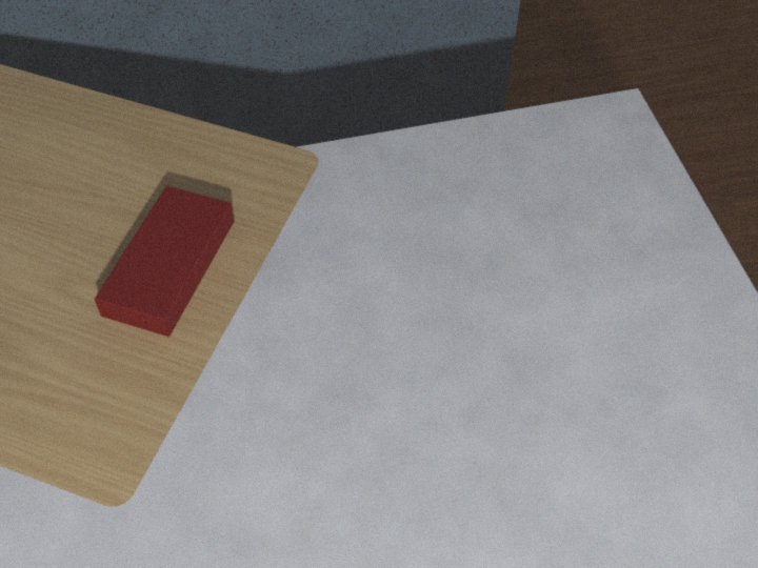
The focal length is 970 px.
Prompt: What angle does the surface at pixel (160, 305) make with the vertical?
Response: Approximately 90 degrees

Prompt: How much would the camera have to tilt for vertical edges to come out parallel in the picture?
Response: Approximately 54 degrees

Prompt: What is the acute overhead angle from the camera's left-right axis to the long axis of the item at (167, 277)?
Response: Approximately 71 degrees

